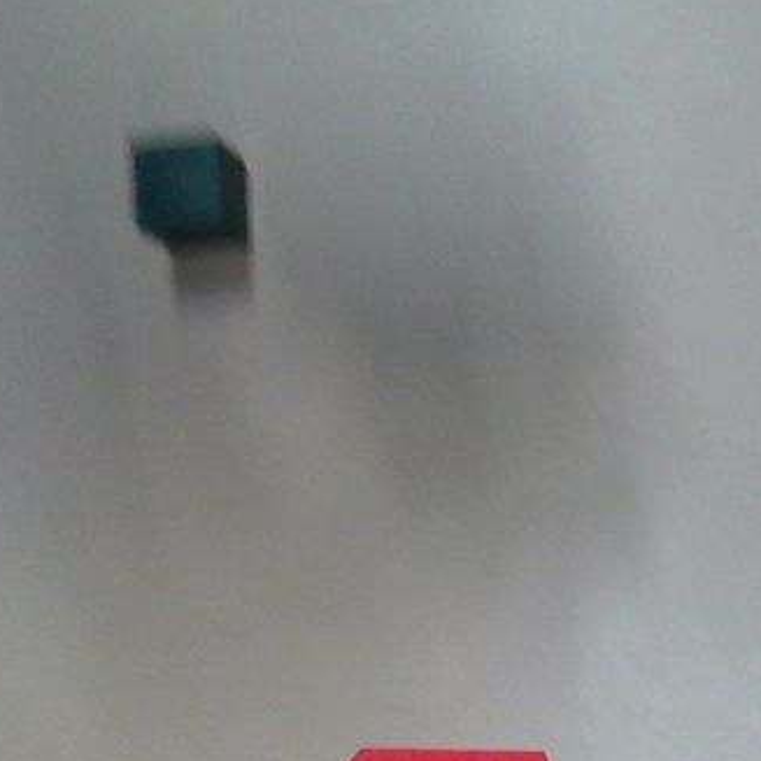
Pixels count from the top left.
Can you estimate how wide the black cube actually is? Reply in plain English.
Just about 4.2cm.
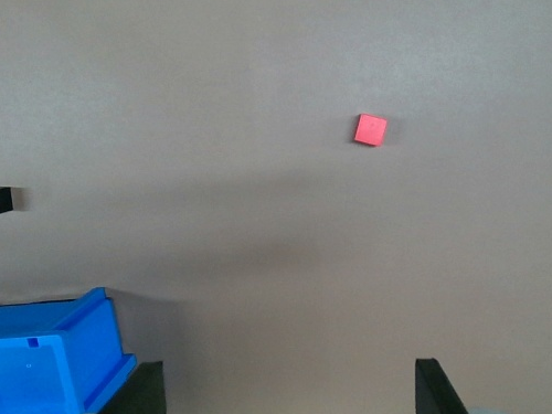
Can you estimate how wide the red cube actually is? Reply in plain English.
Just about 3.5cm.
